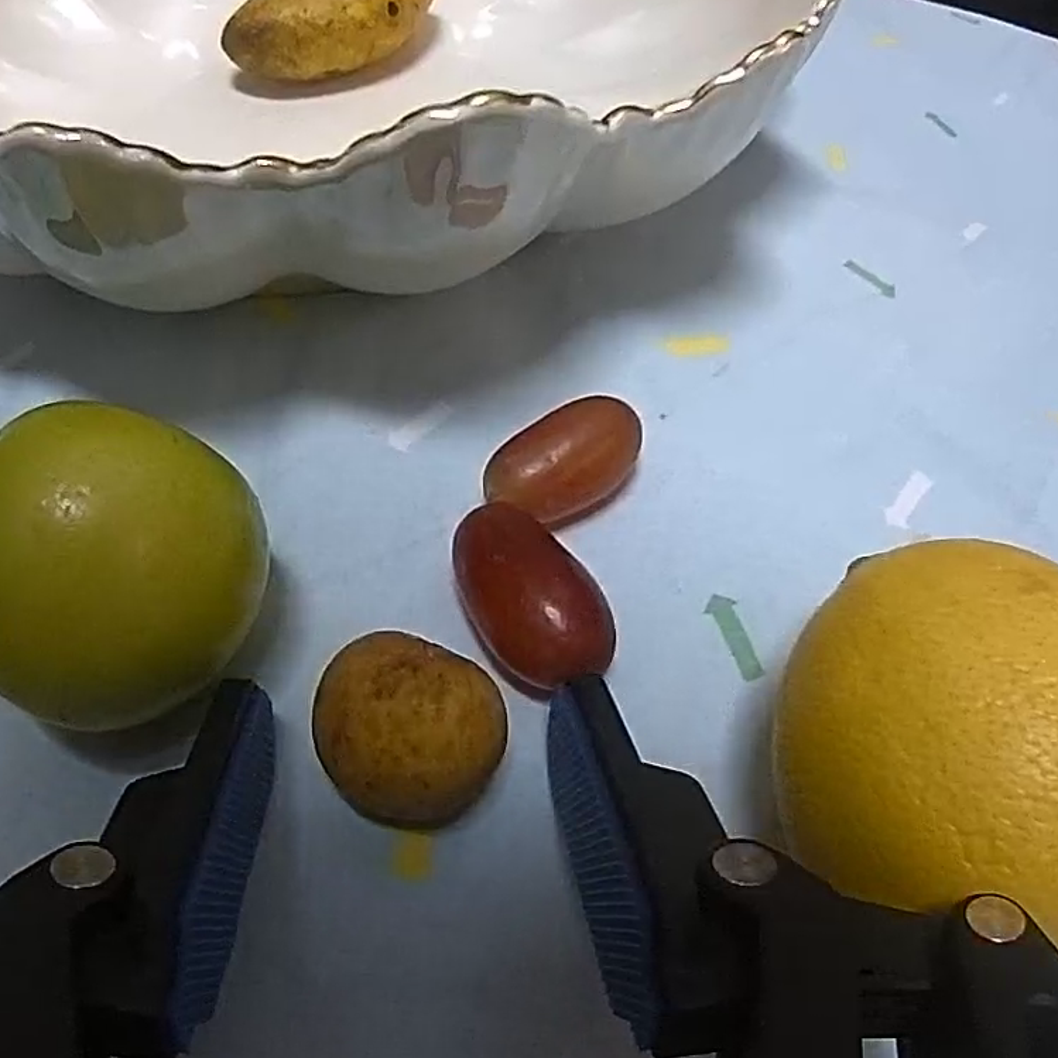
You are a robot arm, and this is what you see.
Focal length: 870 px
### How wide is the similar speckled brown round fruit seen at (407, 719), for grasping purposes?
1.0 inches

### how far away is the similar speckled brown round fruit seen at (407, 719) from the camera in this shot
4.2 inches

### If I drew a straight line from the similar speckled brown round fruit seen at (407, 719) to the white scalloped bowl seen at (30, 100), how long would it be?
9.2 inches

